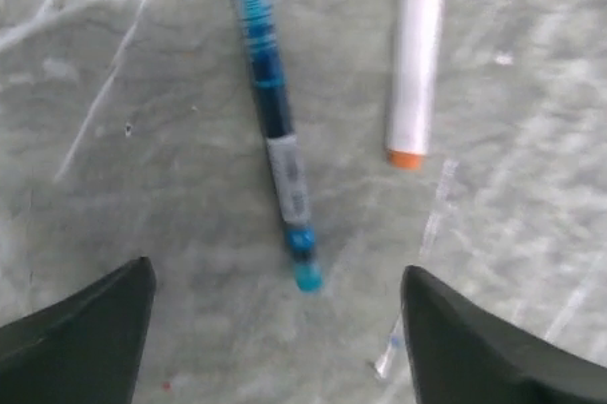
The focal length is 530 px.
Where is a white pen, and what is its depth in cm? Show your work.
Position in the image: (419, 23)
Endpoints: (398, 26), (440, 30)
Span in pixels = √((440 − 398)² + (30 − 26)²) = 42 px
True span ≈ 1.4 cm
Depth = focal length × true span ÷ span in pixels = 530 × 1.4 ÷ 42 = 17.7 cm
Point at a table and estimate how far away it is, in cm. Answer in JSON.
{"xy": [594, 157], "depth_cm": 24.9}
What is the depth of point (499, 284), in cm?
25.0
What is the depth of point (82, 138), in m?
0.15
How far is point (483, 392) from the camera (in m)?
0.08
